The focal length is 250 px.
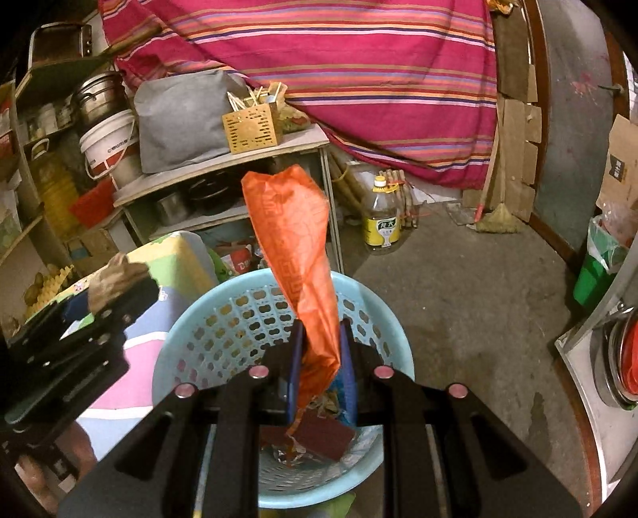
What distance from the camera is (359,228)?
1246 mm

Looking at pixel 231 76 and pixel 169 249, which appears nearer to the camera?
pixel 169 249

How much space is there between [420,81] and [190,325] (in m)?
1.191

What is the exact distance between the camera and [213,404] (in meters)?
0.063

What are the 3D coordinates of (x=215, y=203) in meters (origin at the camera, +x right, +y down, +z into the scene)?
(-0.367, -0.206, 0.798)

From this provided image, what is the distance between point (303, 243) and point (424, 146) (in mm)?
1150

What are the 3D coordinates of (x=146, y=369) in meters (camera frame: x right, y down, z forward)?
(-0.207, 0.129, 0.218)

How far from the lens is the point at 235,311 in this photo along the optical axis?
0.301m

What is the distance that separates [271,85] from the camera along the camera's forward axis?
2.416 feet

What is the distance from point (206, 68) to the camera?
2.263ft

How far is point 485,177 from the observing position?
1.125 meters

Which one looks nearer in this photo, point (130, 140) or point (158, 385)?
point (158, 385)

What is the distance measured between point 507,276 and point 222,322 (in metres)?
1.118

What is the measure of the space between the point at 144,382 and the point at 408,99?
122.7 centimetres

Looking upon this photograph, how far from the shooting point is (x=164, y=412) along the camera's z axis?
0.050m

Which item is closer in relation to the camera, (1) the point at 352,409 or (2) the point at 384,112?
(1) the point at 352,409

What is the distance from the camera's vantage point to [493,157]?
1.003 meters
